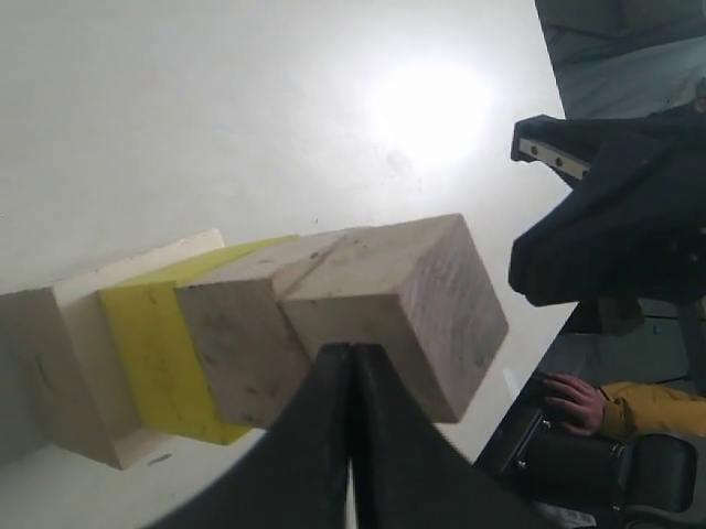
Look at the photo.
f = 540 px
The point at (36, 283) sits 27.8 cm from the camera.
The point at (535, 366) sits 67.3 cm from the camera.
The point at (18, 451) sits 26.3 cm from the camera.
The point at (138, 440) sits 22.5 cm from the camera.
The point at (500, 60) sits 70.3 cm from the camera.
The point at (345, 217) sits 45.3 cm from the camera.
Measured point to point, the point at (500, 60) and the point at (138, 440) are 63.7 cm apart.
